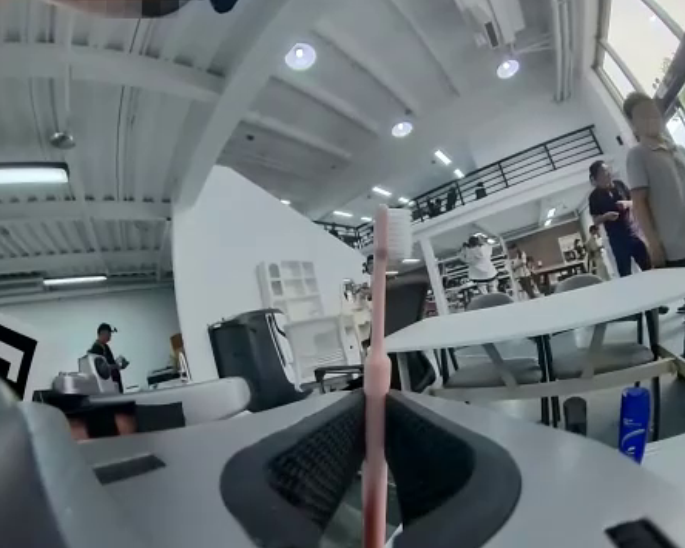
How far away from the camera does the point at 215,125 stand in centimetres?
140.8

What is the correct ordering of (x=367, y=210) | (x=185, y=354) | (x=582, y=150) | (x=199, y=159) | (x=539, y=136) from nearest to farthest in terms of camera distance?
1. (x=199, y=159)
2. (x=185, y=354)
3. (x=582, y=150)
4. (x=539, y=136)
5. (x=367, y=210)

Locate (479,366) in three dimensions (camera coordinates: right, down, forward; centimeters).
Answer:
(68.0, 47.6, 99.8)

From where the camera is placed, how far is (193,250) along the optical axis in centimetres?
240.3

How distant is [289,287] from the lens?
147.07 inches

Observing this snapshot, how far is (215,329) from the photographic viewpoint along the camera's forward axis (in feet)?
7.04

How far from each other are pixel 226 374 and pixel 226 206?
7.876ft

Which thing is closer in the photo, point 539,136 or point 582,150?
point 582,150

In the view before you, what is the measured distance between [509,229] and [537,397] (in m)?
5.86

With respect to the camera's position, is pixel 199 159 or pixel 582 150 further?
pixel 582 150

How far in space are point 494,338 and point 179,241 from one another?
2798 millimetres

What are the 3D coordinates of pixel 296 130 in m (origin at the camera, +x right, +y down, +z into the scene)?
(-1.273, -3.707, 5.558)

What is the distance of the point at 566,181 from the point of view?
3.30m

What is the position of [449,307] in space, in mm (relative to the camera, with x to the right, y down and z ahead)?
(2606, 839, 5242)

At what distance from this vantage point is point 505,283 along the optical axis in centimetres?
446.8

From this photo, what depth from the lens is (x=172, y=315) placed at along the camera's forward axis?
4.10 m

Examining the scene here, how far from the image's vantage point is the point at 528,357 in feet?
2.93

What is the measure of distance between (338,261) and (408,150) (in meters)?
3.82

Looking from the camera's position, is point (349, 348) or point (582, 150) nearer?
point (349, 348)

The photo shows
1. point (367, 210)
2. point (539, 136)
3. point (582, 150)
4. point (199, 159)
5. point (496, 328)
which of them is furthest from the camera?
point (367, 210)

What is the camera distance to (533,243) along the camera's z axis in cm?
442.1

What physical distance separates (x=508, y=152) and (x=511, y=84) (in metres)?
1.71

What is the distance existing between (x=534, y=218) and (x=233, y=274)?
6437 mm
